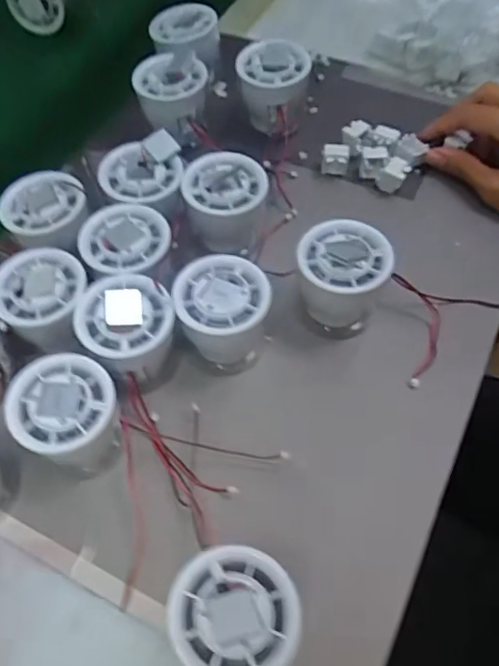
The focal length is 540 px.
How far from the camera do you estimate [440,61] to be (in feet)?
1.62

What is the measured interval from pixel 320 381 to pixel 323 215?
0.473 feet

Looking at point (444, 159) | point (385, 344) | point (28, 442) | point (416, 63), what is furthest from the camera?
point (416, 63)

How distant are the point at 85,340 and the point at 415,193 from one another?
279 mm

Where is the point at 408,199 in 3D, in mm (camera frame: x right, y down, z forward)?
(123, -102, 432)

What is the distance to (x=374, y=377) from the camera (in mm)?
361

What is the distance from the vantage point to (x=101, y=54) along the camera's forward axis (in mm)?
629

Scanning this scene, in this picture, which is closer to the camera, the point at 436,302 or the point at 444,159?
the point at 436,302

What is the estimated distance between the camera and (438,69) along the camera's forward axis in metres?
0.50

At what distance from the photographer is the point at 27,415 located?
28.4 cm

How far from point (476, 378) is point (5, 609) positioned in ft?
1.04

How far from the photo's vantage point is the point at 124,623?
27.3cm

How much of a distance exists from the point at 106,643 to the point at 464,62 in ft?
1.70

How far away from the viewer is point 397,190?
0.43 m

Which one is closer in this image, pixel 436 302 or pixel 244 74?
pixel 436 302

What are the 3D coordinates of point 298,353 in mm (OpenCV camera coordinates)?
(33, 14, 365)

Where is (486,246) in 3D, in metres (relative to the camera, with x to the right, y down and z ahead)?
(0.177, -0.063, 0.417)

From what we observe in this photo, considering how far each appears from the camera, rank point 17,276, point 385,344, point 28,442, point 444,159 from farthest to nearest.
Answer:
point 444,159 → point 385,344 → point 17,276 → point 28,442

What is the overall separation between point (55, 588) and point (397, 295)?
0.925 feet

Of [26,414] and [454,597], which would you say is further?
[454,597]

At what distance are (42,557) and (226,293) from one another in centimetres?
18.5

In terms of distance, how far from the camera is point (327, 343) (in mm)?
367

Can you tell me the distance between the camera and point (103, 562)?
310 millimetres
